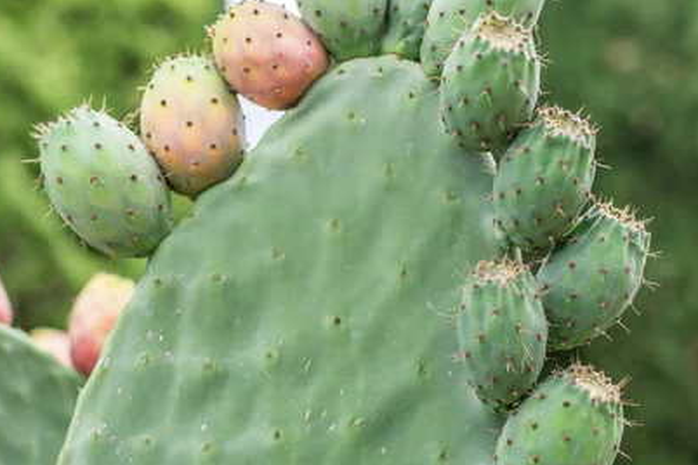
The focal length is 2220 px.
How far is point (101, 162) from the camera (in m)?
1.020
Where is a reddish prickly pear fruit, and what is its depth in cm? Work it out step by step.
Location: (191, 124)
Edges: (179, 56), (204, 189)
Span in the image = sqrt((204 - 179)**2 + (189 - 56)**2) = 135 px
Real span ~ 6.4 cm
Depth = focal length * real span / span in the image = 2220 * 6.4 / 135 = 105.2 cm
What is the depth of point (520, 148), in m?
0.959
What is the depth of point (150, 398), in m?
1.035
